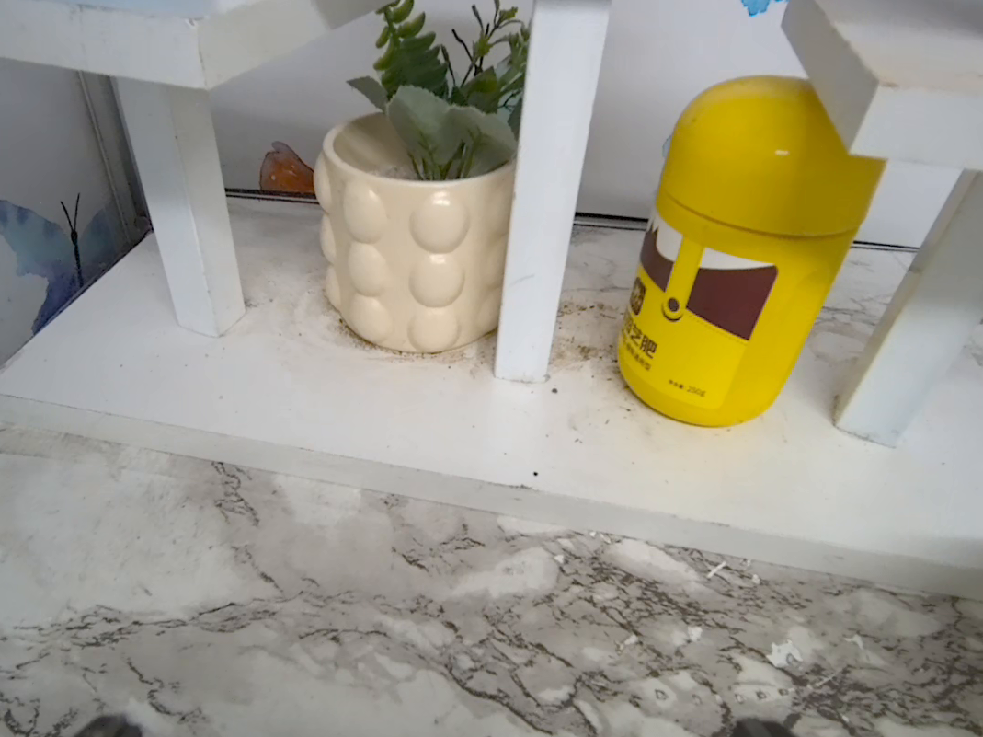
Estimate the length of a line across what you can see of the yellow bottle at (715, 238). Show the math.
True span ≈ 6.7 cm
Endpoints: (655, 210), (827, 290)
Span in the image = √((827 − 655)² + (290 − 210)²) = 190 px
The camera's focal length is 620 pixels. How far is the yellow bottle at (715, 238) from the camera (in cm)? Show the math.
Distance = focal length × true span ÷ span in the image = 620 × 6.7 ÷ 190 = 21.9 cm
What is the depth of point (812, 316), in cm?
23.7
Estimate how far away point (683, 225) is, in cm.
22.7
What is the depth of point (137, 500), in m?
0.251
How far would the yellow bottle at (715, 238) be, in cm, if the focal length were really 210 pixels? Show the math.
Distance = focal length × true span ÷ span in the image = 210 × 6.7 ÷ 190 = 7.4 cm
